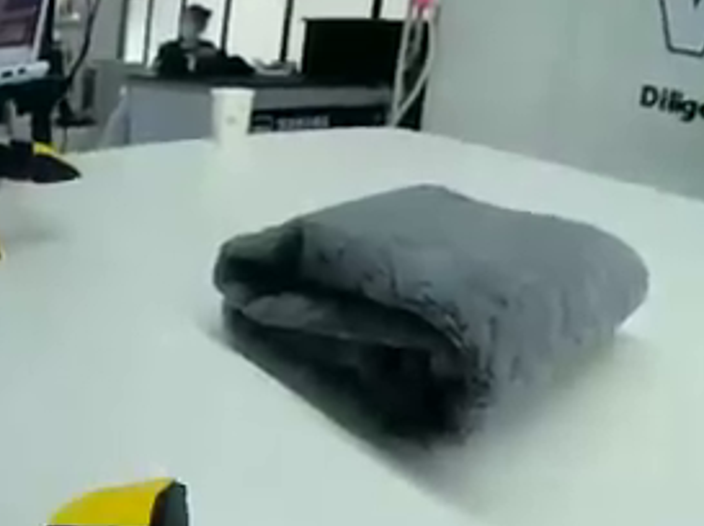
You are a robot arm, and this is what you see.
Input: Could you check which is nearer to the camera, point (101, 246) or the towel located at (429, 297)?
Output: towel located at (429, 297)
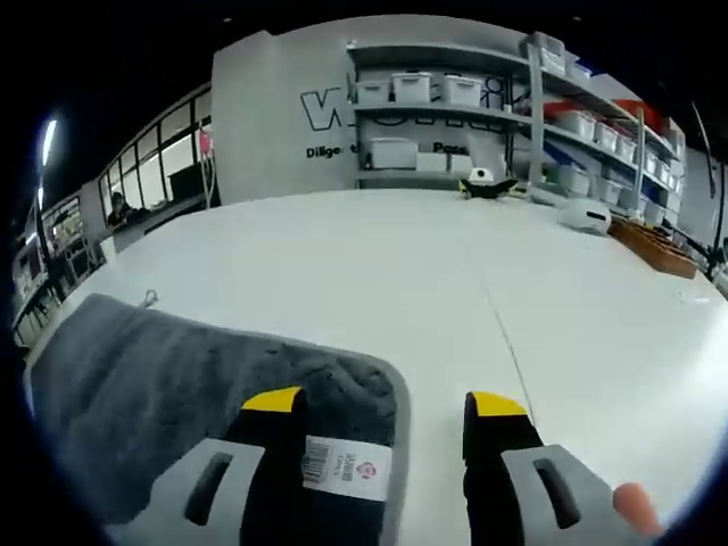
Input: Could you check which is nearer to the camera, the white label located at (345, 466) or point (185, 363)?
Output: white label located at (345, 466)
